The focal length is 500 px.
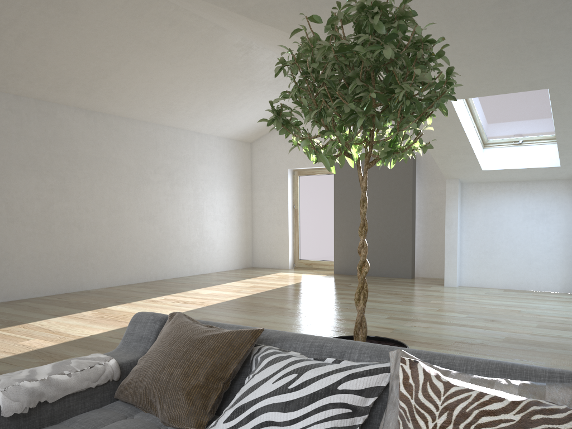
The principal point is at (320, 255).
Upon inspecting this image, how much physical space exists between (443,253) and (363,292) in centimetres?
718

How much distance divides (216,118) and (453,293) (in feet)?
17.7

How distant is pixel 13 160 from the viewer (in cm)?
668

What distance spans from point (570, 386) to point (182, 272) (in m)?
8.77

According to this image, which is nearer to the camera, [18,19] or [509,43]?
[509,43]

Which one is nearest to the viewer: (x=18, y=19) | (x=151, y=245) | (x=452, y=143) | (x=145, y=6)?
(x=18, y=19)

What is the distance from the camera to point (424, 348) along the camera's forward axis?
13.8 feet

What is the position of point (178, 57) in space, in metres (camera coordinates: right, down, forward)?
(-2.01, -2.82, 7.04)

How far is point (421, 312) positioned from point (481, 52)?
113 inches

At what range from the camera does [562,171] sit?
6955mm

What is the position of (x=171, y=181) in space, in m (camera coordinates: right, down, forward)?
(-2.72, -1.35, 9.08)

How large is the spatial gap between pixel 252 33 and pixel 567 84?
12.4ft

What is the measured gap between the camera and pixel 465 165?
289 inches

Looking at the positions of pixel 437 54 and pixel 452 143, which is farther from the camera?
pixel 452 143

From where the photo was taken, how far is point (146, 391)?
1.77 metres

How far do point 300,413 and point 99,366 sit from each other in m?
0.92

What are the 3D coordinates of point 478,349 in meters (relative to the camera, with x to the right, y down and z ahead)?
(1.33, 0.79, 4.17)

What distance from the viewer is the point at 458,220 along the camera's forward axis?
7847mm

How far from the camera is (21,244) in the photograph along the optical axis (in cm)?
680

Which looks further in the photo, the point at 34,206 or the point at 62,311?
the point at 34,206

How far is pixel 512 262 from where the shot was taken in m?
7.62

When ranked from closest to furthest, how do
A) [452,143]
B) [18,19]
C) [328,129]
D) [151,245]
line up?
[328,129], [18,19], [452,143], [151,245]

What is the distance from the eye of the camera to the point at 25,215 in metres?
6.84
